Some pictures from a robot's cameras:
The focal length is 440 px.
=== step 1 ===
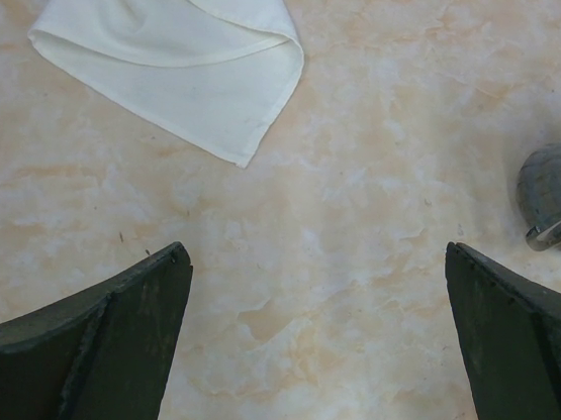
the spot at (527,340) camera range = 8.9 cm
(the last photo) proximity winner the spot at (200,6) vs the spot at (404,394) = the spot at (404,394)
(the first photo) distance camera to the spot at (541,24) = 45.6 cm
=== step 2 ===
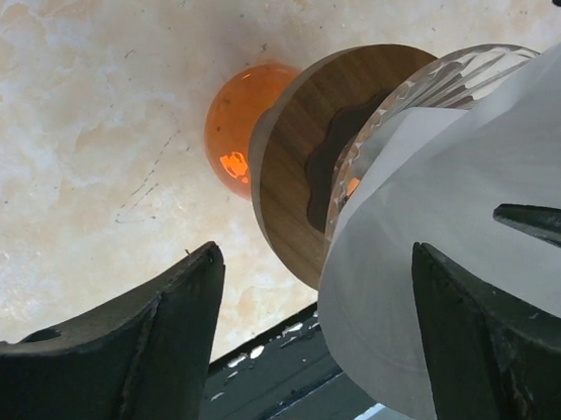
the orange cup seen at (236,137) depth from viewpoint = 27.9 cm
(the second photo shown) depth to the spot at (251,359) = 33.7 cm
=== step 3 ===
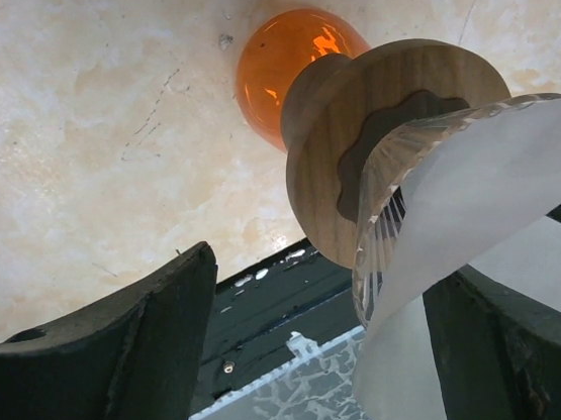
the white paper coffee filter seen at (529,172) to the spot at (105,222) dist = 27.4 cm
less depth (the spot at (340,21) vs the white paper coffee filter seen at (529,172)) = the white paper coffee filter seen at (529,172)
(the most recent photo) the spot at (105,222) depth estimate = 30.4 cm
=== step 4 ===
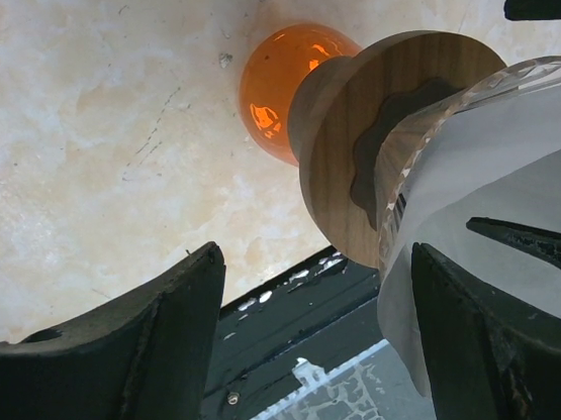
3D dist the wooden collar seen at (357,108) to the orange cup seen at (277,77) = 10.3 cm
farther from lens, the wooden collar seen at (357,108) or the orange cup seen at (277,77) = the orange cup
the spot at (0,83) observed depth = 24.2 cm
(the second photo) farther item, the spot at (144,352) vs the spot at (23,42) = the spot at (23,42)
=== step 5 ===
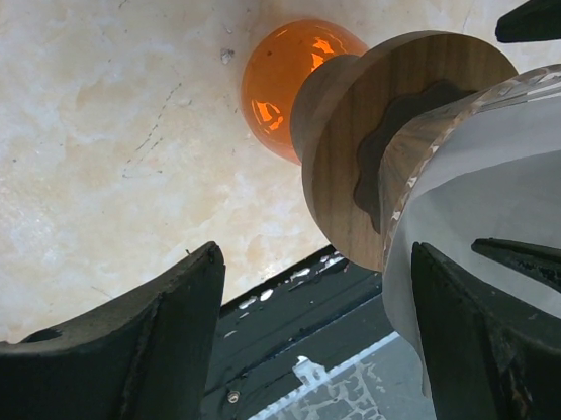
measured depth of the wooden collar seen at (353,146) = 15.3 cm
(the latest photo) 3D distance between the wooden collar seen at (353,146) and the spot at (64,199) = 20.0 cm
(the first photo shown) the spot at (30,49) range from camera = 41.8 cm
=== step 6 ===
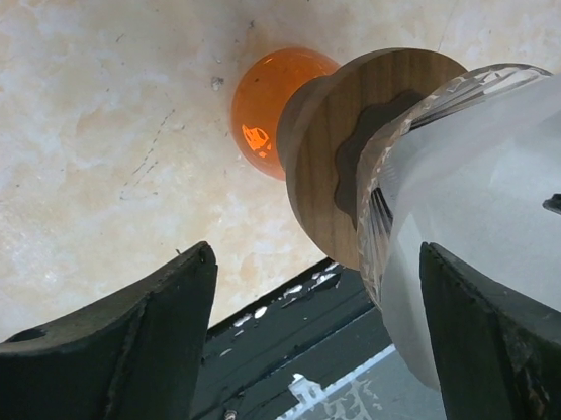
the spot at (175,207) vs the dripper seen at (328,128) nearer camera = the dripper seen at (328,128)
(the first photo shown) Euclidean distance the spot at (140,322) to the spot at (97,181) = 30.1 cm
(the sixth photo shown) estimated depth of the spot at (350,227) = 18.4 cm
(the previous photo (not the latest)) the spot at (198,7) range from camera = 24.9 cm
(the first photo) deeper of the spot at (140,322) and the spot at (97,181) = the spot at (97,181)
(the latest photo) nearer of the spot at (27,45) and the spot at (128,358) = the spot at (128,358)
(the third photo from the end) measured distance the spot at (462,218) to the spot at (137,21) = 20.5 cm
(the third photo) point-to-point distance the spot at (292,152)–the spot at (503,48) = 25.0 cm
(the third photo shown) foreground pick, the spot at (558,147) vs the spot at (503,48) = the spot at (558,147)
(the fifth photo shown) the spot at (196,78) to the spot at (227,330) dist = 19.8 cm
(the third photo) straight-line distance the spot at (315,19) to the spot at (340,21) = 1.8 cm
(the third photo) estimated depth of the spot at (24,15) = 23.2 cm
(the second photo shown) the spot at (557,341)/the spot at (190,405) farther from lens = the spot at (190,405)
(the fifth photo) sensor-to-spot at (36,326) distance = 30.8 cm
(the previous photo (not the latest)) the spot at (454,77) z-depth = 15.3 cm
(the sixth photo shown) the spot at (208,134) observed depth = 29.7 cm
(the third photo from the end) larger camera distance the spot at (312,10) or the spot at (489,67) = the spot at (312,10)
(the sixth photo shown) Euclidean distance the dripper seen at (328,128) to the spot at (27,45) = 18.7 cm
